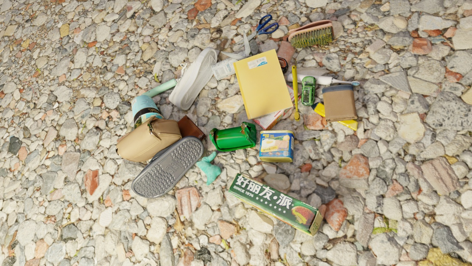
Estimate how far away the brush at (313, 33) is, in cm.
110.4
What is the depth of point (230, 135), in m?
0.990
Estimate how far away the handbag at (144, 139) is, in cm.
109.3
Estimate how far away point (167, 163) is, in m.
1.044
